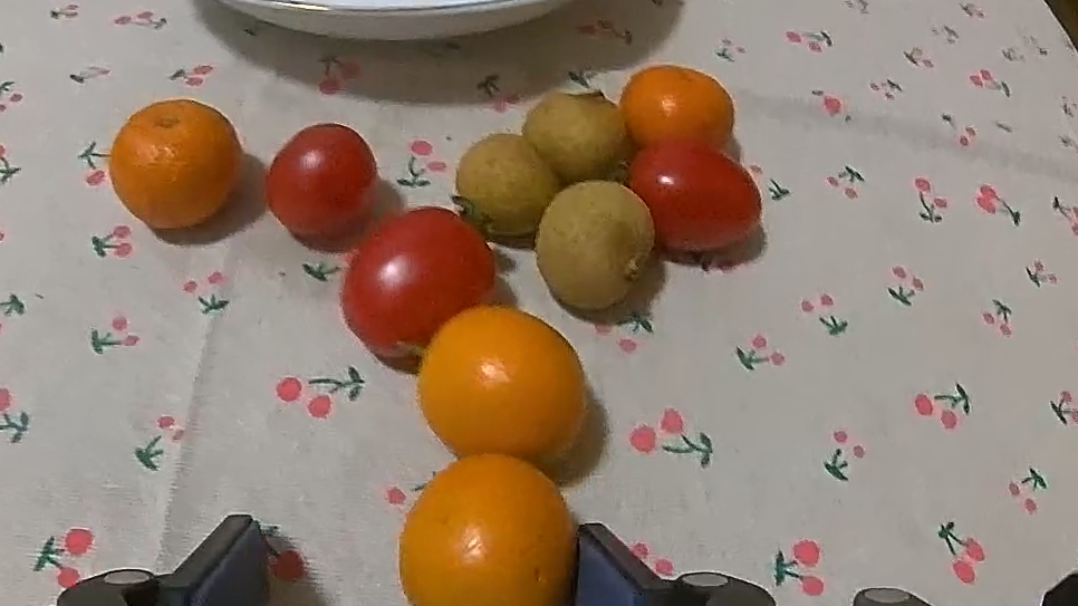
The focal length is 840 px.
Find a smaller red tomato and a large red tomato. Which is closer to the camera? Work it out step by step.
Smaller red tomato: pixel (320, 178), depth ≈ 20.0 cm
Large red tomato: pixel (417, 280), depth ≈ 18.0 cm
Depths: 18.0 < 20.0
Answer: large red tomato
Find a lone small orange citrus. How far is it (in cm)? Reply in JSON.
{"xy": [173, 162], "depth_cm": 19.8}
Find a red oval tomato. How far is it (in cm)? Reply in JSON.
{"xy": [692, 195], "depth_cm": 20.0}
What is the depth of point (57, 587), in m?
0.16
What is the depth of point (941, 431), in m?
0.19
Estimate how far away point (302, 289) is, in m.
0.21
